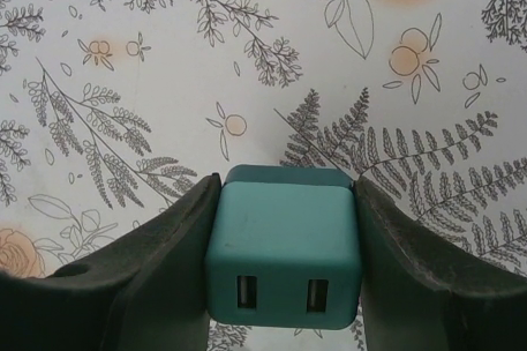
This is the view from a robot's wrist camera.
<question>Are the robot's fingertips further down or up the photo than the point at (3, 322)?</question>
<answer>up</answer>
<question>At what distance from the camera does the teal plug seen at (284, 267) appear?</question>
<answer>110 millimetres</answer>
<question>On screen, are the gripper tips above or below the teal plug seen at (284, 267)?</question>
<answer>above</answer>
